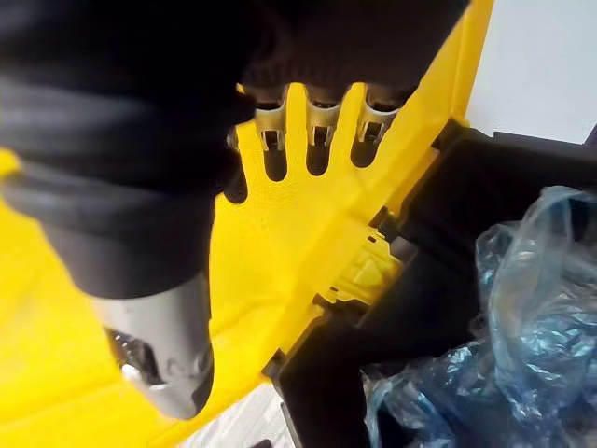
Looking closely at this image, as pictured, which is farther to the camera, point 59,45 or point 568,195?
point 568,195

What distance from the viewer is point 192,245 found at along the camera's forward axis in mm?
57

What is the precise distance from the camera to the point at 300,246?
28.2cm

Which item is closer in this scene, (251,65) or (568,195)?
(251,65)

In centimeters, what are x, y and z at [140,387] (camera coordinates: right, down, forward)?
(-3.2, 3.3, 6.1)

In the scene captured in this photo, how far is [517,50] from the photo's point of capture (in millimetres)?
326

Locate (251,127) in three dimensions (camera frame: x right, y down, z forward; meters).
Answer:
(-0.026, -0.073, 0.191)

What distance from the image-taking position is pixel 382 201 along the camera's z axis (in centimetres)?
29.3

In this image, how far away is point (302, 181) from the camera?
257 mm

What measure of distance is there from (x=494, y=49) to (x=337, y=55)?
0.370 metres

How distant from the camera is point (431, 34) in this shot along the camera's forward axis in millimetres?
64

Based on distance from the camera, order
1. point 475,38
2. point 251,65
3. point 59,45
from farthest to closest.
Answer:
point 475,38, point 251,65, point 59,45

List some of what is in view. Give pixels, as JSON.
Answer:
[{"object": "bag", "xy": [523, 281]}]

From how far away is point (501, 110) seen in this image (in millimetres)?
351

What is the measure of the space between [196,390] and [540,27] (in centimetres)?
50.2

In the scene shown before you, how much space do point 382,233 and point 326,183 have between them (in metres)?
0.089

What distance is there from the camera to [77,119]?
0.041 m

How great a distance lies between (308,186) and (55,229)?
22.4cm
